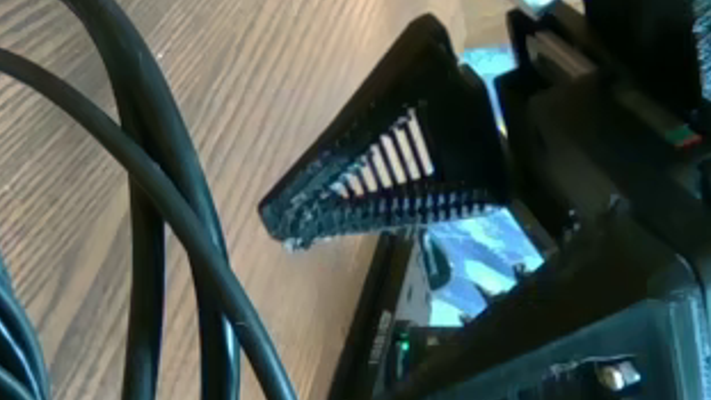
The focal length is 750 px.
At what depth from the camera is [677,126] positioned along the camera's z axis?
14.9cm

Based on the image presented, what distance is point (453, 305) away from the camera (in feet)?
1.999

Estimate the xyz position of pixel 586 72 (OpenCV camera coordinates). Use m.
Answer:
(0.053, -0.029, 0.179)

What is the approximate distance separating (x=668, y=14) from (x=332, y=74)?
0.319 m

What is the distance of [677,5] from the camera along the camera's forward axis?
0.488 feet

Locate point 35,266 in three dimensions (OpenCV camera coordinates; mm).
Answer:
(-93, 19, 210)

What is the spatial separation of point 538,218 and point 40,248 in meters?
0.145

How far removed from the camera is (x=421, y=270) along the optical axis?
0.537m

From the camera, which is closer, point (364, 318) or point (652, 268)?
point (652, 268)

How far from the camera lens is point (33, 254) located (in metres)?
0.209

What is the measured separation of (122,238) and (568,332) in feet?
0.556

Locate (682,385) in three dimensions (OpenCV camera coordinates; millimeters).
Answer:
(57, 33, 131)

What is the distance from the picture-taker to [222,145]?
324 mm

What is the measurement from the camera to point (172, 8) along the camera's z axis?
0.959ft

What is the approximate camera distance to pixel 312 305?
41.0 cm

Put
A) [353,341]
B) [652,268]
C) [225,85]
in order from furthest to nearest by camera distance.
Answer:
1. [353,341]
2. [225,85]
3. [652,268]

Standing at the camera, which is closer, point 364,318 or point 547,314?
point 547,314

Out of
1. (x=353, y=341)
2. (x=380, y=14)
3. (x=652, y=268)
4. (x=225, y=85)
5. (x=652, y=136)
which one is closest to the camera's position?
(x=652, y=268)

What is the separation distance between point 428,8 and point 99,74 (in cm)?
51.9

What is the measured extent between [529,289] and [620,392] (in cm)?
2.8

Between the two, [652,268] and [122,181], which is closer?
[652,268]

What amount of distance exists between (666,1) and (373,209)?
4.18 inches

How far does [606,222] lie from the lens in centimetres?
13.4
